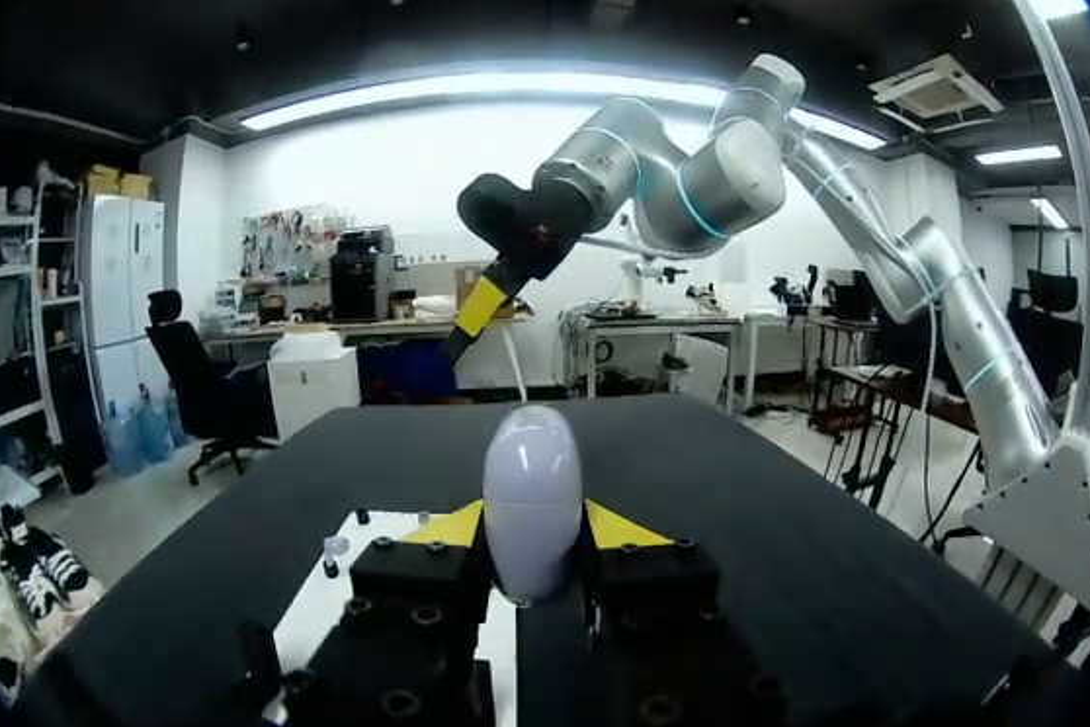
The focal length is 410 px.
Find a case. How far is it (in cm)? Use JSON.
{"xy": [532, 491], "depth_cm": 9.6}
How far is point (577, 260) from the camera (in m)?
3.084
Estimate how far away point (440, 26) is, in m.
2.345
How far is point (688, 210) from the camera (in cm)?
38.8
